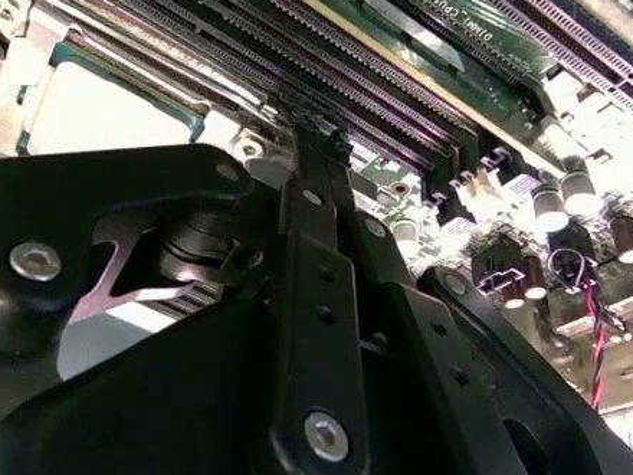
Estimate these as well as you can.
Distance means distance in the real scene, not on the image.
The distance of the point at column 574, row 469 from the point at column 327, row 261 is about 48 mm.
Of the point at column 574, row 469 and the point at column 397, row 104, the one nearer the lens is the point at column 574, row 469.
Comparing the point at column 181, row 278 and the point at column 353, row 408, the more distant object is the point at column 181, row 278.
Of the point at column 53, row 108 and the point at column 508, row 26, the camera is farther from the point at column 53, row 108.
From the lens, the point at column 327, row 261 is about 96 mm away.
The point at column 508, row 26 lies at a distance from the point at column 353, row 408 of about 94 mm.
